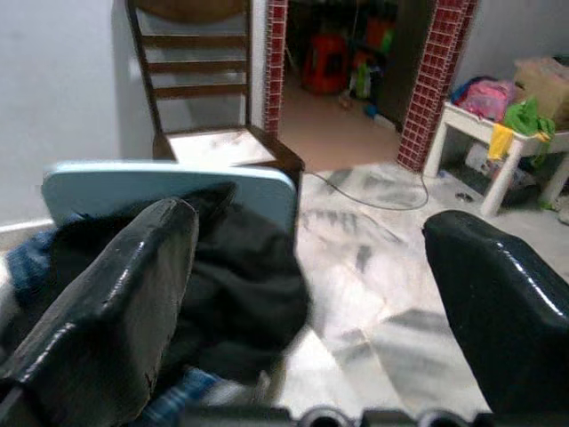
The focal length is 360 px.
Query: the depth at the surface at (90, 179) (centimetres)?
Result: Its depth is about 53.5 centimetres.
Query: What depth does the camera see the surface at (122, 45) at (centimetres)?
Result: Approximately 111.1 centimetres.
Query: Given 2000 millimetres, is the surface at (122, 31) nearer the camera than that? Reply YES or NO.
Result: YES.
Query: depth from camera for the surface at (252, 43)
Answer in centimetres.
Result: Maybe 124.5 centimetres.
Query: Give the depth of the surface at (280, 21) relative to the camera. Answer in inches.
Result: Depth: 49.3 inches.
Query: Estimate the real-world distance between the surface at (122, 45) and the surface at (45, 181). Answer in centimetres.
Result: Just about 76.1 centimetres.
